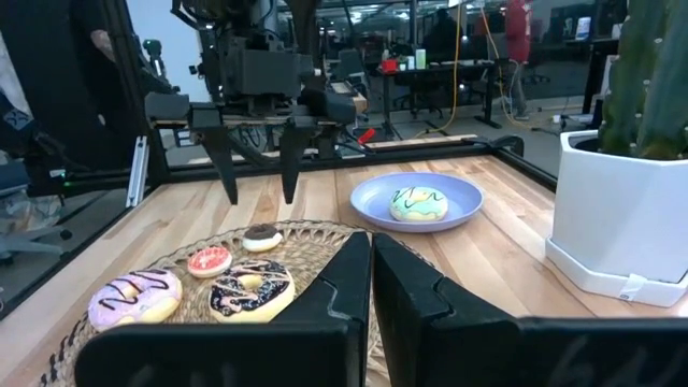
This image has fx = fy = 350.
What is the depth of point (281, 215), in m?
0.558
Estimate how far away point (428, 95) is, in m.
4.149
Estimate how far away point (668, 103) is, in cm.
29.0
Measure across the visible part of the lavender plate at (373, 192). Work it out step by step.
Physical size: about 19.0 cm
Edges: (350, 202), (482, 202)
Size in pixels = 482 - 350 = 132 px
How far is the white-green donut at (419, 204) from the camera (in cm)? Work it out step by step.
Physical size: about 7.9 cm
Edges: (390, 204), (447, 204)
Size in pixels = 447 - 390 = 57 px
Distance = focal length * physical size / size in pixels = 350 * 7.9 / 57 = 48.5 cm
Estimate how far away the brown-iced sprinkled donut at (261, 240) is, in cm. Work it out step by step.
Physical size: about 4.8 cm
Edges: (242, 241), (280, 234)
Size in pixels = sqrt((280 - 242)^2 + (241 - 234)^2) = 39 px
Distance = focal length * physical size / size in pixels = 350 * 4.8 / 39 = 43.1 cm
